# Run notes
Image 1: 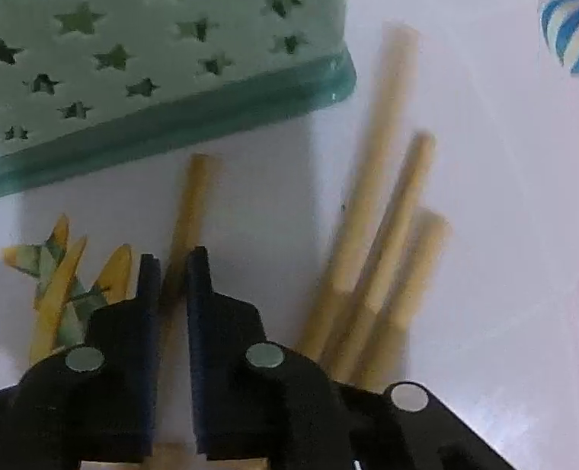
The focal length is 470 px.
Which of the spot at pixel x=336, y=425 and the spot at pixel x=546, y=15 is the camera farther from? The spot at pixel x=546, y=15
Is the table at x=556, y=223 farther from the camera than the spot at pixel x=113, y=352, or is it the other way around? The table at x=556, y=223
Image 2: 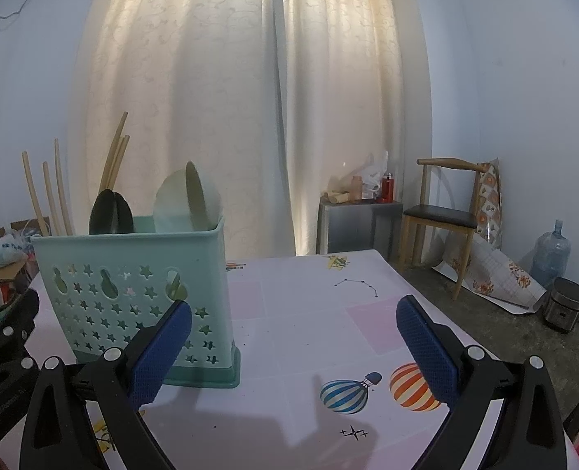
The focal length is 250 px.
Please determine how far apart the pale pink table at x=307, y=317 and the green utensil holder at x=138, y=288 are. Approx. 20.8 centimetres
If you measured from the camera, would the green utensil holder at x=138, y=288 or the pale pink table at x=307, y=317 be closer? The green utensil holder
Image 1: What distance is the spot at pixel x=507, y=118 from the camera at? Approx. 12.7 centimetres
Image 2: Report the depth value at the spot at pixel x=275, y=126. Approx. 136.2 centimetres
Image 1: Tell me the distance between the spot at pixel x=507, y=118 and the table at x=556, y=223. Approx. 3.4 centimetres
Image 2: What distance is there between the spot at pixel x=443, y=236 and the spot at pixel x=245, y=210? Approx. 132.8 centimetres
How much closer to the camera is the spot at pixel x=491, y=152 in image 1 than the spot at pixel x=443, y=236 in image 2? 139.7 centimetres
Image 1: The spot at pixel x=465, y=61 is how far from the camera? Approx. 12.9 centimetres
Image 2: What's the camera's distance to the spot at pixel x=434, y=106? Approx. 124.8 centimetres
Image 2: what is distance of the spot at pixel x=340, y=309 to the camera Approx. 30.9 centimetres
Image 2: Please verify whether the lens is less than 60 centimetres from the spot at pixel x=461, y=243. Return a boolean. False
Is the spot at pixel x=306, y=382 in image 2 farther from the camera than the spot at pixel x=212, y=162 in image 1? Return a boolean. True
